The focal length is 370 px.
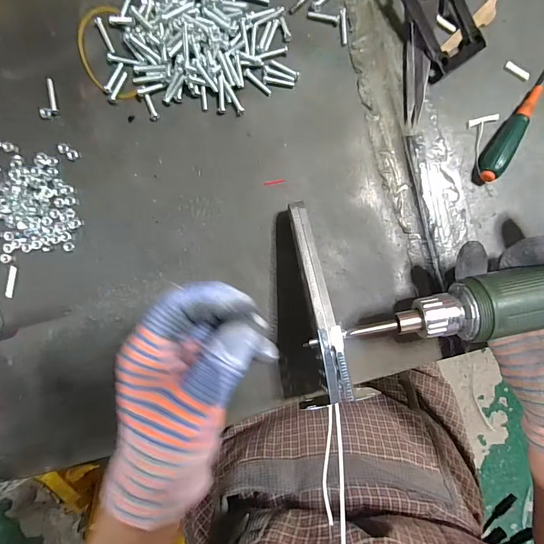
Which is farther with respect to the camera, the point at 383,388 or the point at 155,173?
the point at 383,388

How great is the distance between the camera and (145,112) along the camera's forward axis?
28.3 cm

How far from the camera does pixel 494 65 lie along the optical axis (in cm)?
27.4

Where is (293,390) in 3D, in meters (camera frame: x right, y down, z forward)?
(0.018, 0.093, 0.279)

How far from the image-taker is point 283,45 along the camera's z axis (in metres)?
0.277

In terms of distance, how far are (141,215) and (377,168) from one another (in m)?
0.178

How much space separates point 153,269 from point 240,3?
7.74 inches

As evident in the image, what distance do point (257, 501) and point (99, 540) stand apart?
0.451 feet

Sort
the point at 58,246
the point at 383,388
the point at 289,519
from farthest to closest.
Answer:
the point at 383,388 > the point at 58,246 > the point at 289,519

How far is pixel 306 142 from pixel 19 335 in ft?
0.846

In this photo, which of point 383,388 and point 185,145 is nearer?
point 185,145

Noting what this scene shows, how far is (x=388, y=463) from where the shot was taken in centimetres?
32.0

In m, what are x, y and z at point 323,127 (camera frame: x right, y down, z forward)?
(0.039, -0.105, 0.279)

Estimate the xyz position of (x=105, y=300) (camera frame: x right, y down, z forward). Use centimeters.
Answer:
(-12.3, 2.3, 28.4)

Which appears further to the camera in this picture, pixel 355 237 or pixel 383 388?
pixel 383 388

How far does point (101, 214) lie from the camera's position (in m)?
0.285

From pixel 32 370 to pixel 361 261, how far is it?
26.4cm

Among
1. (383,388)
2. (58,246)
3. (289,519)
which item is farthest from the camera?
(383,388)

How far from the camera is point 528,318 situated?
0.195 m

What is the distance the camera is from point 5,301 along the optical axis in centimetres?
28.9

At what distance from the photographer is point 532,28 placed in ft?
0.891

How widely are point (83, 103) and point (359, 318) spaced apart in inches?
9.99

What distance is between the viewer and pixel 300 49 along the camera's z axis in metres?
0.277
